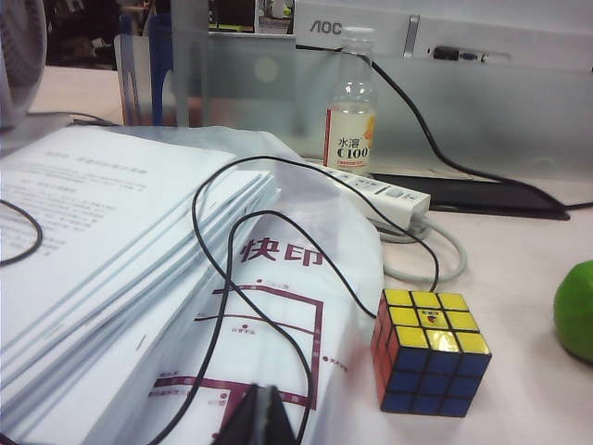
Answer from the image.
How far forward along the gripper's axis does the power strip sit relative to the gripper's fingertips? 13.5 inches
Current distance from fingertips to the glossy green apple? 12.2 inches
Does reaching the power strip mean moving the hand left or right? Right
